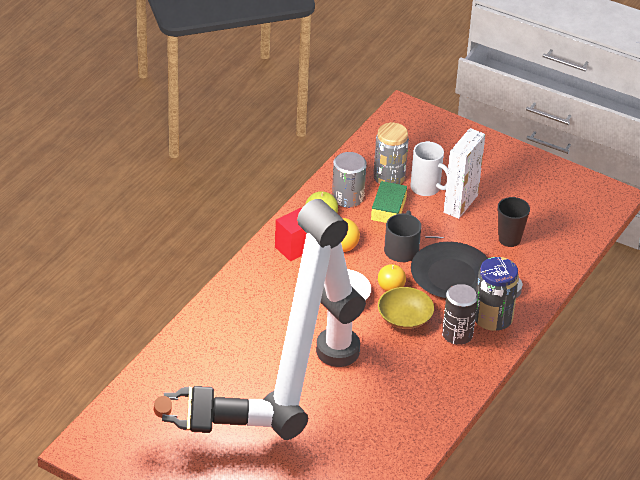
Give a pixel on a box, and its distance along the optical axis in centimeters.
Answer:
(464, 173), 452.4 centimeters

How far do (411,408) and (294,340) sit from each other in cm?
33.3

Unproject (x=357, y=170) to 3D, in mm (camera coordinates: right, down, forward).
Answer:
(84, -155, 4556)

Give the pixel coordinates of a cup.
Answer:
(512, 220)

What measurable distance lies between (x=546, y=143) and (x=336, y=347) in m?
1.420

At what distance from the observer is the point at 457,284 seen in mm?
4450

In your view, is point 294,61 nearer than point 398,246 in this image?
No

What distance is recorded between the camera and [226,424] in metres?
4.030

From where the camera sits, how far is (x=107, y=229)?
561.1 centimetres

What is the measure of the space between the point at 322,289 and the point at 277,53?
232.0 centimetres

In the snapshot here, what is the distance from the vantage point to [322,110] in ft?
19.778

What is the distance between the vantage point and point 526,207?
4.521 m

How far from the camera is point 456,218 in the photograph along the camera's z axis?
4.614 metres

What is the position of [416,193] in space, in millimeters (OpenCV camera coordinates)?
(221, -106, 4671)

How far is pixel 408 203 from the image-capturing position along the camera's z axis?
4646mm

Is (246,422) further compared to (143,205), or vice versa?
(143,205)

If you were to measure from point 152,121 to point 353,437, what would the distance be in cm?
206.5

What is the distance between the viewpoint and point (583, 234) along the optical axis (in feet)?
15.064

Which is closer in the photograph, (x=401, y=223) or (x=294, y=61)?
(x=401, y=223)
